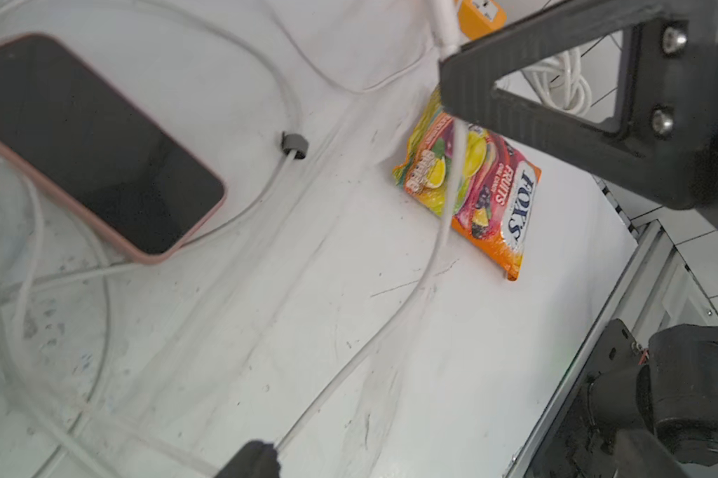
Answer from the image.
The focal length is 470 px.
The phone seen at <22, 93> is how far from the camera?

around 26.5 centimeters

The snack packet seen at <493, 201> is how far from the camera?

around 43.4 centimeters

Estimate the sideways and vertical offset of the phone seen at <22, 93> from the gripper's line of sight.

left by 22.7 centimeters and up by 1.2 centimeters

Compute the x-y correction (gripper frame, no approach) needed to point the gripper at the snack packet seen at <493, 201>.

right by 6.4 centimeters and down by 12.0 centimeters

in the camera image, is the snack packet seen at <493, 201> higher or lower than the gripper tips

higher

